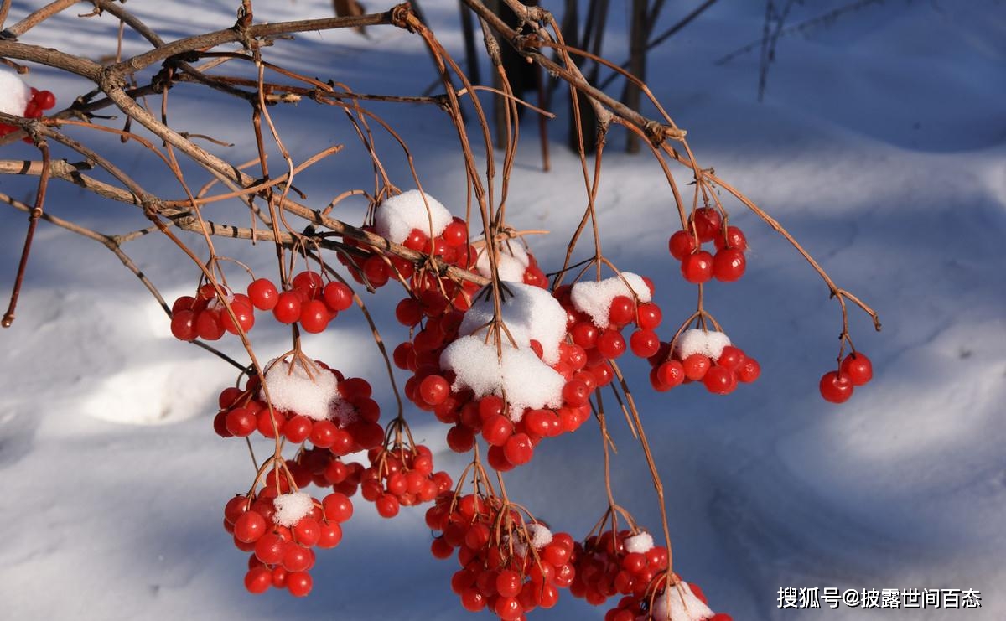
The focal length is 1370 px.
Q1. For the log: distance between the red berry cluster near column 260, row 297 and the snow clump near column 503, row 375, in inches? Reply in plain English.
A1. 3 inches

Q2. distance from camera to the snow-capped berry cluster near column 506, row 375, in inches? Reply in plain English.
A2. Maybe 15 inches.

Q3. What distance separates the snow-capped berry cluster near column 506, row 375 from the surface at column 413, row 472, in inches? Reply in plain English.
A3. 5 inches or so.

Q4. Estimate, in the real 3D scene, the distance from the surface at column 536, row 419 to the surface at column 703, row 251. Report lengths in inches. Reply in plain English.
A4. They're about 4 inches apart.

Q5. Depth estimate for the snow clump near column 503, row 375, please. Report lengths in inches. Reply in plain English.
A5. Estimated at 15 inches.

Q6. What's the distance from my viewpoint to the red berry cluster near column 260, row 297, in inches? Reply in plain English.
A6. Roughly 17 inches.

